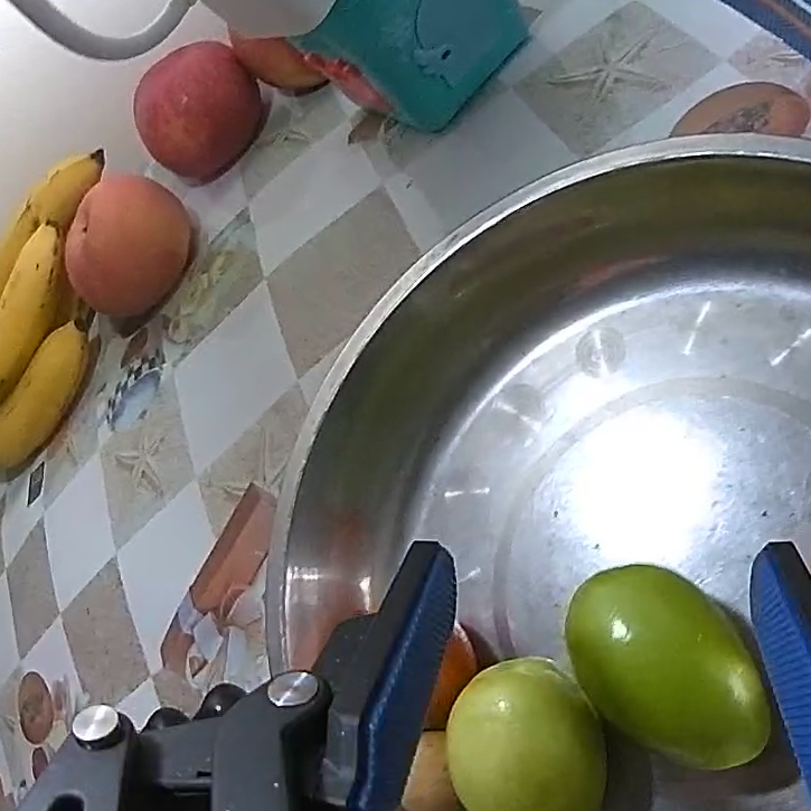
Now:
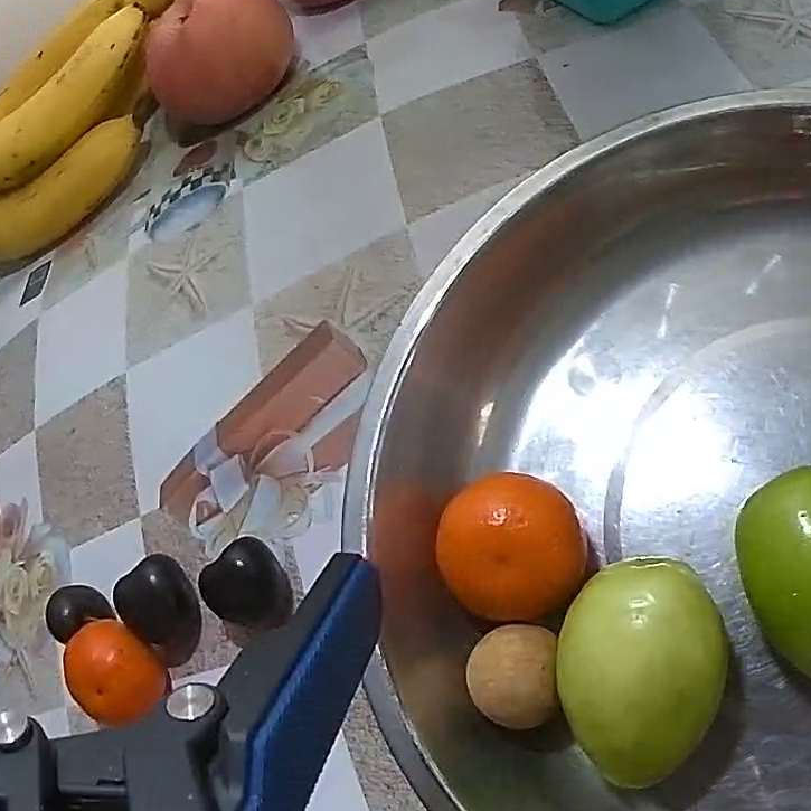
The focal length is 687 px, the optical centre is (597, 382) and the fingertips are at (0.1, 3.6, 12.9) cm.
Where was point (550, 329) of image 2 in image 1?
[421, 455]
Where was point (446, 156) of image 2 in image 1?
[320, 305]
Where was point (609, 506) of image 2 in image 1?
[497, 609]
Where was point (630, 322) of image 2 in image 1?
[488, 431]
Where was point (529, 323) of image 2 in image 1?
[402, 454]
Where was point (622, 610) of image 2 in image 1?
[477, 714]
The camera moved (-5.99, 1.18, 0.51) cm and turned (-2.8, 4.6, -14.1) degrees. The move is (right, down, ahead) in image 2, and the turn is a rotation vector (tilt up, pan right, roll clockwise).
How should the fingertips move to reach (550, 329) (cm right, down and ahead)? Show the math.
Same point in image 1: (421, 455)
Lens distortion: small
With the camera's turn undone = (421, 455) rotated by (2.8, -4.6, 14.1) degrees = (353, 370)
Shift in x = 353 − 550 = -197 px
Pixels from centre = 353 − 597 = -244 px
Depth = (focal length × move right − pixels from centre × move ahead) ÷ shift = (687 × (-5.99) − (-244) × 0.51) ÷ (-197) = (-4115.13 − (-124.44)) ÷ (-197) = -3990.69 ÷ (-197) = 20.3 cm
Right of the camera = (x − centre x) × depth ÷ focal length = (550 − 597) × 20.3 ÷ 687 = -1.4 cm
Down from the camera = (y − centre y) × depth ÷ focal length = (329 − 382) × 20.3 ÷ 687 = -1.6 cm
From the fingertips = (right, down, depth) − fingertips = (-1.4, -1.6, 20.3) − (0.1, 3.6, 12.9) = (-1.5, -5.2, 7.4) cm
Would the fingertips close on that exact spot? no
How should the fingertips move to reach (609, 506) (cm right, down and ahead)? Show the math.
Same point in image 1: (497, 609)
Lens distortion: small
With the camera's turn undone = (497, 609) rotated by (2.8, -4.6, 14.1) degrees = (393, 538)
Shift in x = 393 − 609 = -216 px
Pixels from centre = 393 − 597 = -204 px
Depth = (focal length × move right − pixels from centre × move ahead) ÷ shift = (687 × (-5.99) − (-204) × 0.51) ÷ (-216) = (-4115.13 − (-104.04)) ÷ (-216) = -4011.09 ÷ (-216) = 18.6 cm
Right of the camera = (x − centre x) × depth ÷ focal length = (609 − 597) × 18.6 ÷ 687 = 0.3 cm
Down from the camera = (y − centre y) × depth ÷ focal length = (506 − 382) × 18.6 ÷ 687 = 3.4 cm
From the fingertips = (right, down, depth) − fingertips = (0.3, 3.4, 18.6) − (0.1, 3.6, 12.9) = (0.2, -0.2, 5.7) cm
Would the fingertips close on that exact spot? no
